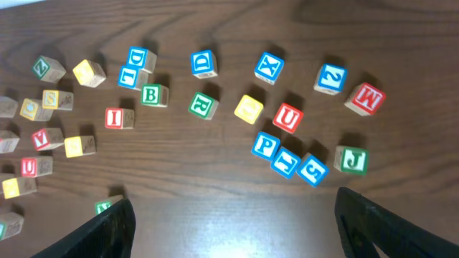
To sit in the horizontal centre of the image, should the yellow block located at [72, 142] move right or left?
right
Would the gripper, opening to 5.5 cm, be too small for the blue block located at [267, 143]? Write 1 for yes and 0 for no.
0
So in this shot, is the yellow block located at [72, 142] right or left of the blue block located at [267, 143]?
left
